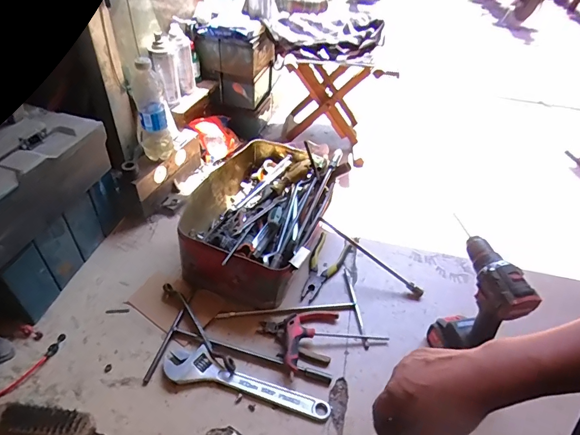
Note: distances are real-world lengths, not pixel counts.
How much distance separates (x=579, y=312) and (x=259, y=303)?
0.794 meters

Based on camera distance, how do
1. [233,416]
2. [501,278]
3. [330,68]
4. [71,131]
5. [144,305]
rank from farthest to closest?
[330,68] > [144,305] > [71,131] > [233,416] > [501,278]

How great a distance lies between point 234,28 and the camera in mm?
1013

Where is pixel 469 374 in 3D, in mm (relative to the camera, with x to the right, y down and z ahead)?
(172, 151, 369)

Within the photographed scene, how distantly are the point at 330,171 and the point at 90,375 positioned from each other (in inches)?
24.10

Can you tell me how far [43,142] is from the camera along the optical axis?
0.669 metres

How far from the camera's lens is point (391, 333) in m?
0.757

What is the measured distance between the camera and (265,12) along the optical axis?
1.101 m

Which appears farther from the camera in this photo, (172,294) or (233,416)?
(172,294)

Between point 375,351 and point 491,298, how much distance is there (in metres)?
0.250

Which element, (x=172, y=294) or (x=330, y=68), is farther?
(x=330, y=68)

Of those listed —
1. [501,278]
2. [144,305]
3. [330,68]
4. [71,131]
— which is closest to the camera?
[501,278]

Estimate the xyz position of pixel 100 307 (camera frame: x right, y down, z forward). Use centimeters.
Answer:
(-37.4, 17.7, 76.1)

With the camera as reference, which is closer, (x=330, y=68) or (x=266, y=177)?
(x=266, y=177)

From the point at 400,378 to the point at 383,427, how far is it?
3.12 inches

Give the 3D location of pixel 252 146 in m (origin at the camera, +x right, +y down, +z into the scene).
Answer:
(-0.097, -0.186, 1.003)

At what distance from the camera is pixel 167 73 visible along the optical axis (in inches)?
37.14

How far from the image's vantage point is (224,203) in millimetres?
961

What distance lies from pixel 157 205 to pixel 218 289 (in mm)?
282

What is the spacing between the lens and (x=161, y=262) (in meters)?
0.838

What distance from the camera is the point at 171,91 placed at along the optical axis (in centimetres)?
97.7

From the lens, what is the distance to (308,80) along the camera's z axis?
1.076 meters

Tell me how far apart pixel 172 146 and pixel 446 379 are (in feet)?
2.562
